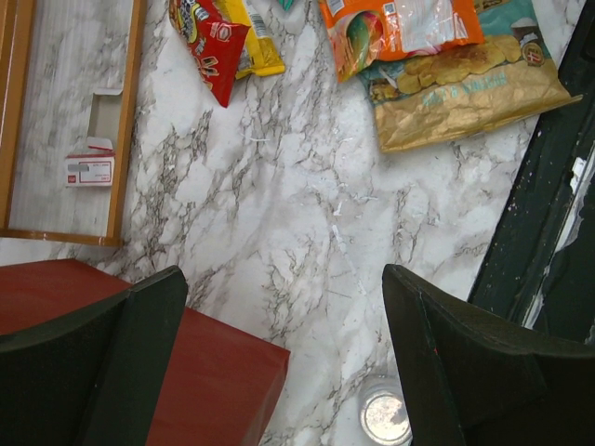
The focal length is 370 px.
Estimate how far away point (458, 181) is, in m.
0.42
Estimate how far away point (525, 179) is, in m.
0.41
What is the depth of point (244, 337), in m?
0.42
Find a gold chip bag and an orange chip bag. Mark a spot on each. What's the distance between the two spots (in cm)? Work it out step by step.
Gold chip bag: pixel (459, 92), depth ≈ 39.5 cm
Orange chip bag: pixel (368, 30), depth ≈ 40.4 cm
Gap in the image plane ≈ 12.2 cm
Depth gap = 40.4 - 39.5 = 0.9 cm
Total distance = √(gap in the image plane² + depth gap²) = √(12.2² + 0.9²) = 12.2 cm
